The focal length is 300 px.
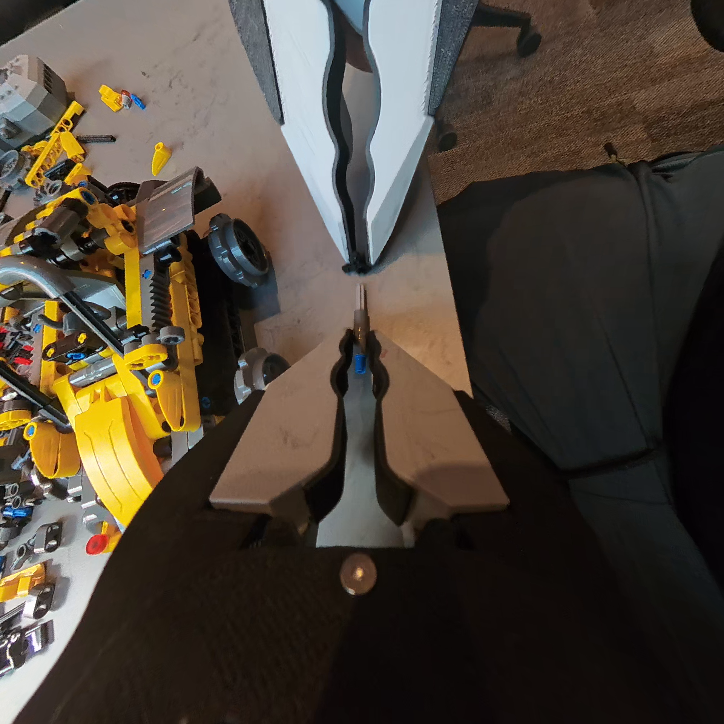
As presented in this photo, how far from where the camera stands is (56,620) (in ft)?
0.538

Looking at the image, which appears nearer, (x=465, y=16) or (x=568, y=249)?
(x=465, y=16)

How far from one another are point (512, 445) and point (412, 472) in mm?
28

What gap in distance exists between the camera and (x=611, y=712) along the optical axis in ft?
0.123

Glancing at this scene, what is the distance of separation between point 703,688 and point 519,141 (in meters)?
1.143

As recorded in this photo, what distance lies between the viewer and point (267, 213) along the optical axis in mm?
194

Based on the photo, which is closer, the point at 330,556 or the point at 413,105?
the point at 330,556

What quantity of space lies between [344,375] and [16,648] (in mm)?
233

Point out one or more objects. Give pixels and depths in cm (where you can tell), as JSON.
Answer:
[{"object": "table", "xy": [235, 98], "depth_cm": 23.0}, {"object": "blue pin", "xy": [359, 363]}]

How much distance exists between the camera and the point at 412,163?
12.7 centimetres

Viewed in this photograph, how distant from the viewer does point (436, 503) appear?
64mm

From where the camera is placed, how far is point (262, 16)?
113mm

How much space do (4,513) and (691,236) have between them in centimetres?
46.6

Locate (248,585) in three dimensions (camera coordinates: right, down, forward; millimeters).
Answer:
(-18, 36, 48)

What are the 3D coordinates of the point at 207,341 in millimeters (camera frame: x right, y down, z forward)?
(-76, -10, 149)

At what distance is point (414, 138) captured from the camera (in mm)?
121

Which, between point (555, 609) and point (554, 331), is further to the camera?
point (554, 331)

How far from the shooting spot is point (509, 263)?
9.61 inches
